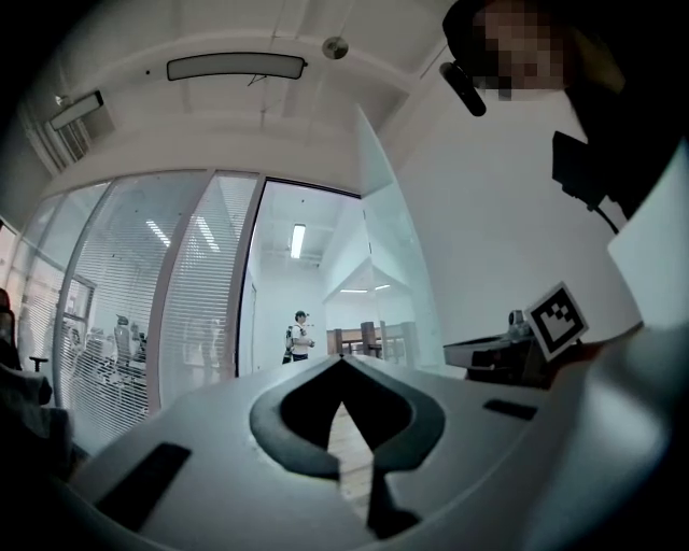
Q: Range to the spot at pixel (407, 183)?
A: 122 centimetres
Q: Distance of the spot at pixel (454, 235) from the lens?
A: 84 centimetres
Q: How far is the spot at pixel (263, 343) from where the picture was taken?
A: 345 centimetres
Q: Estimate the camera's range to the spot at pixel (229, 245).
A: 84 centimetres
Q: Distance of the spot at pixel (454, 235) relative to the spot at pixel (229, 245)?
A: 133 centimetres
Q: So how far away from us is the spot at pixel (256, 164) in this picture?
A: 110 centimetres
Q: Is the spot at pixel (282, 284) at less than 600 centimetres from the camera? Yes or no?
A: yes
